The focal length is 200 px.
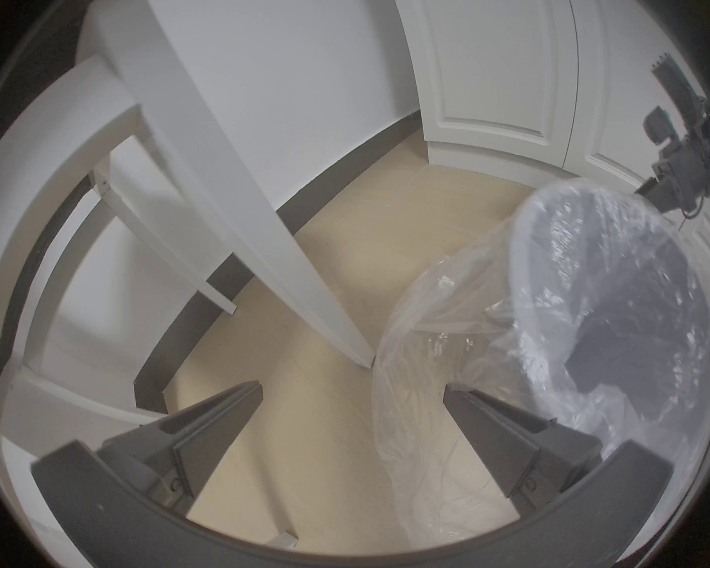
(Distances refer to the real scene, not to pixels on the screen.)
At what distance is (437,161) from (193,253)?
2.441 ft

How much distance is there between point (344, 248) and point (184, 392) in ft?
1.785

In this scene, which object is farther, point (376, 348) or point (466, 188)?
point (466, 188)

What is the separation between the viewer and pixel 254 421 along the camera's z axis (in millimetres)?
294

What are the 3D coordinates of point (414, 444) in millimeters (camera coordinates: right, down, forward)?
(81, 215, 218)

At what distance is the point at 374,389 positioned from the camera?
280mm

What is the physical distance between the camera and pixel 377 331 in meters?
0.335

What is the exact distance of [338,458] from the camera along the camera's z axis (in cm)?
23.3

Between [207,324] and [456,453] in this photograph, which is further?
[207,324]

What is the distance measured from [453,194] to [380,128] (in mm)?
424

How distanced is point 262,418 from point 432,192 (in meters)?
0.653

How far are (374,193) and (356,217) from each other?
11.6cm

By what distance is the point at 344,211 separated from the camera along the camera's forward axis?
1.857 ft

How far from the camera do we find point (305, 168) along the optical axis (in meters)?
0.511

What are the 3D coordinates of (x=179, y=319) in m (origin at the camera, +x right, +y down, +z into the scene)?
(-0.423, 0.085, 0.384)

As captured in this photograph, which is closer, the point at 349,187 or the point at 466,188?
the point at 466,188

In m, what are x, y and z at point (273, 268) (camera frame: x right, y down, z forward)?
(-0.047, -0.009, 0.110)

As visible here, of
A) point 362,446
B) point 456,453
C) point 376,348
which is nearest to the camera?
point 456,453

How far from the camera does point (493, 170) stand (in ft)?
1.541

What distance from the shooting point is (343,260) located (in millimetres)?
453

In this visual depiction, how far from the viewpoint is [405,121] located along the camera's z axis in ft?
2.377

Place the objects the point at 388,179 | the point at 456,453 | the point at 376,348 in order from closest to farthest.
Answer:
the point at 456,453 → the point at 376,348 → the point at 388,179

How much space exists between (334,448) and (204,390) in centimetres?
33.2
